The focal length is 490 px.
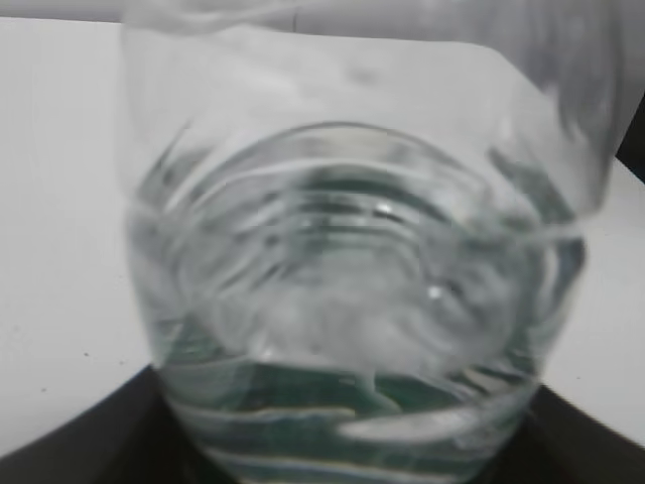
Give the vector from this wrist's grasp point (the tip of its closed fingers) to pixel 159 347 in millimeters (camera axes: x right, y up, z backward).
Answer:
(-60, -12, -57)

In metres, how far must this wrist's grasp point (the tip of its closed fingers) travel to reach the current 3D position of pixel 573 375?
0.104

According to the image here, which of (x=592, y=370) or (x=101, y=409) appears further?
(x=592, y=370)

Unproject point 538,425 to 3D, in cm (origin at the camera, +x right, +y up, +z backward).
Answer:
(3.3, -3.0, -7.6)

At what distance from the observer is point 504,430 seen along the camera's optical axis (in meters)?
0.083

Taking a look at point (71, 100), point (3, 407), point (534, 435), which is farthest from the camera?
point (71, 100)

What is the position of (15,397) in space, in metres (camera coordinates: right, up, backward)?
(-0.093, -0.052, -0.151)

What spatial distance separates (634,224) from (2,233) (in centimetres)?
30.0

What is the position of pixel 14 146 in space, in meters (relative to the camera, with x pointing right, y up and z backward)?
(-0.169, 0.043, -0.275)

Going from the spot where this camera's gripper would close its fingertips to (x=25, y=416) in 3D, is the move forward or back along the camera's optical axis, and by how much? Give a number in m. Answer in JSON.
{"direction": "forward", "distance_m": 0.026}

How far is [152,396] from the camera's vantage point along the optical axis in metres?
0.084

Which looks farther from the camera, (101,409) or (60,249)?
(60,249)

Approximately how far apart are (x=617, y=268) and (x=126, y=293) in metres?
0.213

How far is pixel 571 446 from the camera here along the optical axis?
0.229 feet

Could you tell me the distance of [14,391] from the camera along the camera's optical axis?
153 millimetres

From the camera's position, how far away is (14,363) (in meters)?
0.161

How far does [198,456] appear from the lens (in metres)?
0.101

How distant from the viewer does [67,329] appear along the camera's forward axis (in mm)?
174

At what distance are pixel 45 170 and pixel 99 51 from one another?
0.194 m

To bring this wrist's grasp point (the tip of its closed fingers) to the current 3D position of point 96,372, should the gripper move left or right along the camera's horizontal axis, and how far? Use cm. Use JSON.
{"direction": "left", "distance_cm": 7.5}

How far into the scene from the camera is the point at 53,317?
17.8cm

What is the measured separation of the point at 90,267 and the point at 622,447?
0.189 meters

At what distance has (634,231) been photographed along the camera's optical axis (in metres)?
0.253

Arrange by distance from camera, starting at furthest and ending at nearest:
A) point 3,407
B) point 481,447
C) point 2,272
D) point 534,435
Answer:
point 2,272 → point 3,407 → point 481,447 → point 534,435

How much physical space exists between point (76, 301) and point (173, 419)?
0.117 meters

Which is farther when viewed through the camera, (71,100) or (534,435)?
(71,100)

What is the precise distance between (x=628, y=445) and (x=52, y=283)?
0.626ft
